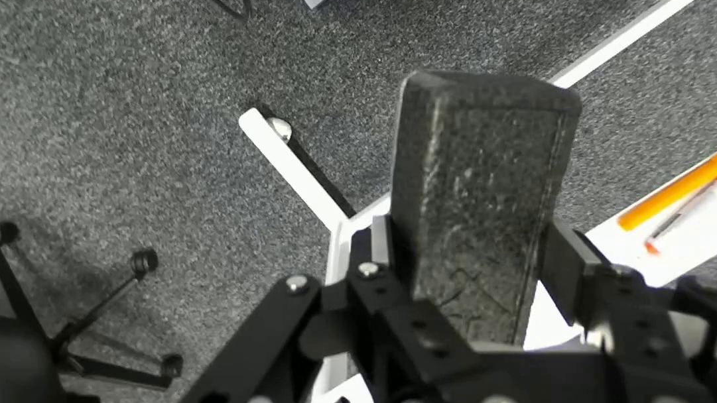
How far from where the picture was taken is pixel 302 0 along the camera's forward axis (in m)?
1.116

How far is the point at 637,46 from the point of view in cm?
113.0

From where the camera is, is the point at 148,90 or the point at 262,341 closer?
the point at 262,341

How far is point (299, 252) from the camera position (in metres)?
1.347

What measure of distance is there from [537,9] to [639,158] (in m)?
0.481

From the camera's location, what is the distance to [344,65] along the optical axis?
1.163 metres

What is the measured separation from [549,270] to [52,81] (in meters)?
1.371

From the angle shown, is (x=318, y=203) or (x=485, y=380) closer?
(x=485, y=380)

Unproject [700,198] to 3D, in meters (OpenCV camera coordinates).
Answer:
(0.340, -0.003, 0.462)

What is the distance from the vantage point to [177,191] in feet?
4.240

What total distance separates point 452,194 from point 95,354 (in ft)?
5.381

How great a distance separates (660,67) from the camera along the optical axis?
1.147 metres

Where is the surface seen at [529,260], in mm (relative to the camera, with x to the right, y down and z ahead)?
(57, 20, 158)

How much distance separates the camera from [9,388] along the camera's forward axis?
1067 millimetres

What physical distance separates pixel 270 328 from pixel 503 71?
1.172 meters

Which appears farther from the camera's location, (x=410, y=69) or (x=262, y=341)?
(x=410, y=69)

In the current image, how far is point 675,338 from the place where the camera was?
0.306 ft

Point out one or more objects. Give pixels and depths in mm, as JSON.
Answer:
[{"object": "orange marker", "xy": [686, 186], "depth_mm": 466}]
